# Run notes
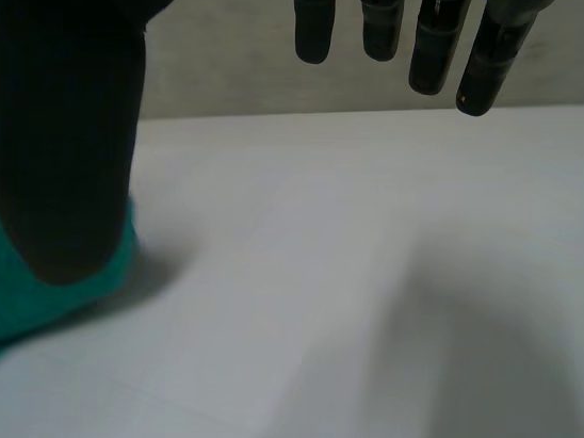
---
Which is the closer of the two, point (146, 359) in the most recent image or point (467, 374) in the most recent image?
point (467, 374) in the most recent image

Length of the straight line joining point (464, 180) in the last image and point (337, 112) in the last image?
0.327 meters

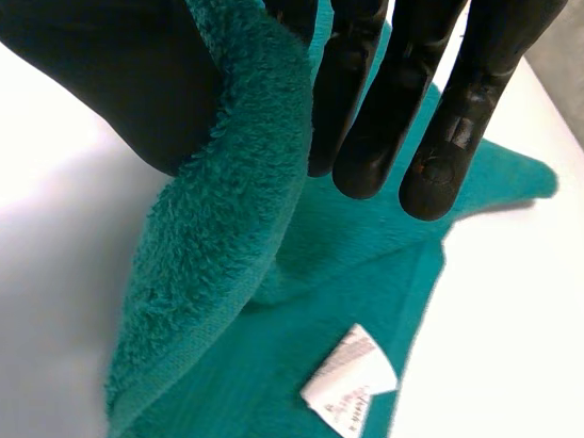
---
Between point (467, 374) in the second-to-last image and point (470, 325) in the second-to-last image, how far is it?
0.036 meters

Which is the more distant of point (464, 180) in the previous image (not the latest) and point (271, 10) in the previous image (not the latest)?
point (271, 10) in the previous image (not the latest)

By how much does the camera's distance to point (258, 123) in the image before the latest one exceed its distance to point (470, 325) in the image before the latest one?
0.456 meters

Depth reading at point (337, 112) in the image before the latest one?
0.682 meters

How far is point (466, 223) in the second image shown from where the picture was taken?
0.353 meters

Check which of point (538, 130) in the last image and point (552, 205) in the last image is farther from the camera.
point (538, 130) in the last image

